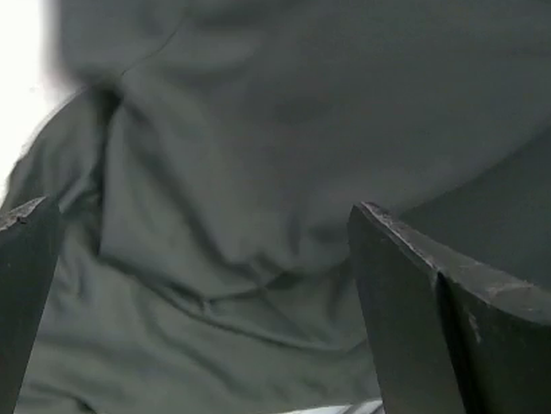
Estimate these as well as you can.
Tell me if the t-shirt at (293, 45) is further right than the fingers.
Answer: Yes
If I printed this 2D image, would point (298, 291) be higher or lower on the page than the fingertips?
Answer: Lower
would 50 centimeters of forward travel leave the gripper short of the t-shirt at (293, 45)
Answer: No
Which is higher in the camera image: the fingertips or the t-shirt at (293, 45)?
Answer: The t-shirt at (293, 45)
